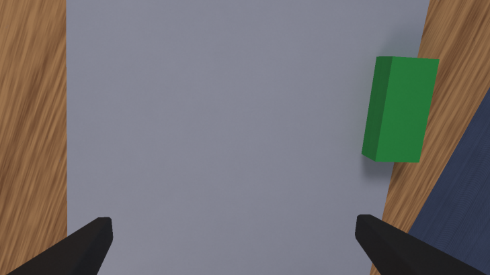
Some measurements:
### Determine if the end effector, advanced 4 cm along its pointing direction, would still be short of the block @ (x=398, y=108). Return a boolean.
true

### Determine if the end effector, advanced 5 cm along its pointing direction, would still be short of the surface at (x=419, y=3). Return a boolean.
true

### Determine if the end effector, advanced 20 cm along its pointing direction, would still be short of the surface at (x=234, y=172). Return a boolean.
false

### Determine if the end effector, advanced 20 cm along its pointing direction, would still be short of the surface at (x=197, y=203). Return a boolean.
false

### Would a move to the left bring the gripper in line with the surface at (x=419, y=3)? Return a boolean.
false

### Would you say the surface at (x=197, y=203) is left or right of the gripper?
left

